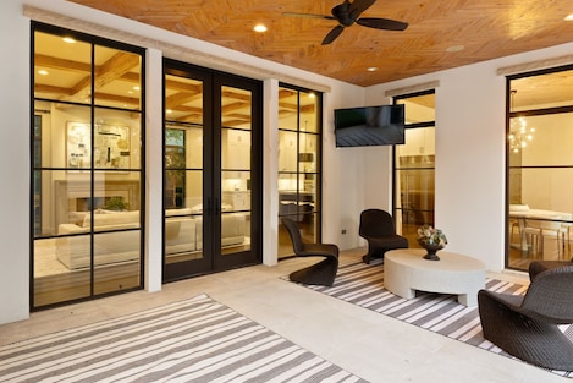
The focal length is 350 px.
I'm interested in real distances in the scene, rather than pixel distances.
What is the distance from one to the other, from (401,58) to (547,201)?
9.66 feet

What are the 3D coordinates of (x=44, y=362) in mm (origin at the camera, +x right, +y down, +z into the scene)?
(-1832, 1288, 2695)

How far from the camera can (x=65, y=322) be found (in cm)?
339

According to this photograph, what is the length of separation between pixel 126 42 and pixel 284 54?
2.18m

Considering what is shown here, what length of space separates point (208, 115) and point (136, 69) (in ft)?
3.83

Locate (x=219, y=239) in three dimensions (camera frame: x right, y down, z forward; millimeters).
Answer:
(-998, 696, 5200)

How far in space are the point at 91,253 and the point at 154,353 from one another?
1.65 metres

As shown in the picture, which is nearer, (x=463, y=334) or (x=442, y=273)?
(x=463, y=334)

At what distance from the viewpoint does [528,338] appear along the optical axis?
2.87m

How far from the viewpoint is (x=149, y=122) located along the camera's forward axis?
13.6 ft

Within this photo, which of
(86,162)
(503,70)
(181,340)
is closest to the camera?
(181,340)

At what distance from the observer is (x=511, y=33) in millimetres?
4251

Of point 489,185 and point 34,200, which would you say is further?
point 489,185

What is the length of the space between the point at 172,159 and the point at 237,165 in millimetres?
1061

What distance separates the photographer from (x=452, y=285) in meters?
3.90

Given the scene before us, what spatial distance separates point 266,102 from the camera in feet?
18.1

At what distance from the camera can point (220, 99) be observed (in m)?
5.11

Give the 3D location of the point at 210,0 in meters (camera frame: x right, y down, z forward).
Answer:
(-0.78, -1.97, 3.47)

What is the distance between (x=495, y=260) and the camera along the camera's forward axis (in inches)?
211

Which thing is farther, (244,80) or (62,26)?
(244,80)

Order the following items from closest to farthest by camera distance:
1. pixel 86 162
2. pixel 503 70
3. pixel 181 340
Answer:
pixel 181 340
pixel 86 162
pixel 503 70

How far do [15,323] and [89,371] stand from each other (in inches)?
53.2

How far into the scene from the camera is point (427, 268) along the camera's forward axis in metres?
3.97
